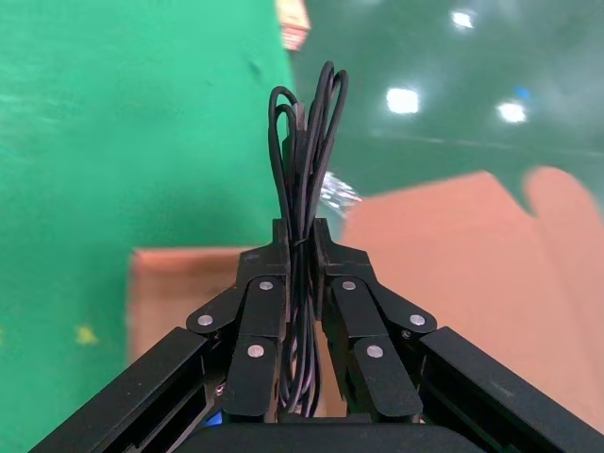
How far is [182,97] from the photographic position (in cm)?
48.0

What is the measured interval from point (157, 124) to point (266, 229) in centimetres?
16.9

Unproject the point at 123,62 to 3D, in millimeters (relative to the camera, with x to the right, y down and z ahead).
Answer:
(-205, -188, 459)

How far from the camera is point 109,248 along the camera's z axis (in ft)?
1.215

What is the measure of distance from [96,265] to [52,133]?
0.143 metres

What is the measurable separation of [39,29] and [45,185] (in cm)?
19.1

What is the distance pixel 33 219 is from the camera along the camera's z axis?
349 millimetres

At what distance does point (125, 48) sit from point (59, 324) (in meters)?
0.322

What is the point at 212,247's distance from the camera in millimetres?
421

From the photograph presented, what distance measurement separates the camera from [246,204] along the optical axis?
1.516 feet

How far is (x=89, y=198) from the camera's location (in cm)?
38.0

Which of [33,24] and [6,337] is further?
[33,24]

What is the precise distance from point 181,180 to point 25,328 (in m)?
0.201

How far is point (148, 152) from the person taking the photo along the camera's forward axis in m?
0.430

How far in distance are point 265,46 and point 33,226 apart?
1.284 feet

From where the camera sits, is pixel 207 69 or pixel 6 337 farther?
pixel 207 69

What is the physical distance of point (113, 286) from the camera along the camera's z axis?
35.9 centimetres

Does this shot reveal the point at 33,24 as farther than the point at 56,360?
Yes

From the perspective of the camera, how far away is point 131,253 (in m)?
0.379

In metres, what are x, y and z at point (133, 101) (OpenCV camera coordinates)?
(-0.187, -0.139, 0.446)

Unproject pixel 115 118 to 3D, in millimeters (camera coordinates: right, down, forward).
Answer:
(-199, -115, 427)
